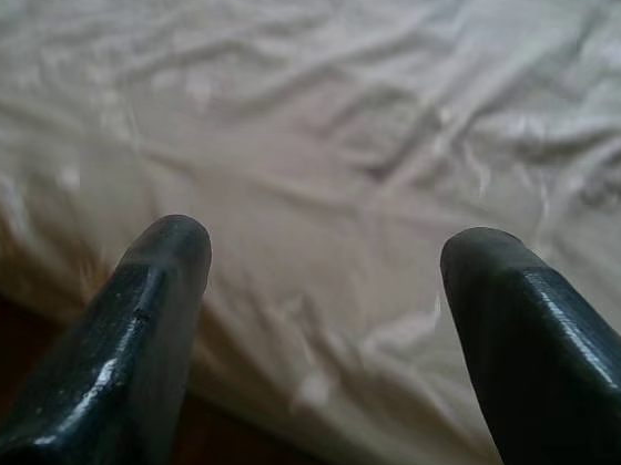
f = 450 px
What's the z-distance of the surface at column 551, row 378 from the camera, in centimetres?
about 6.4cm
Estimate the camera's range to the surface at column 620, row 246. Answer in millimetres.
about 365mm
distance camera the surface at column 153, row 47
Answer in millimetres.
about 444mm
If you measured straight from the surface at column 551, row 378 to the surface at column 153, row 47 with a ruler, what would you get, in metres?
about 0.479m
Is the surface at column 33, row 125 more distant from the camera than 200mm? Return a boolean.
true
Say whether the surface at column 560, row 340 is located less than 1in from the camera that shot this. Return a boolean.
false
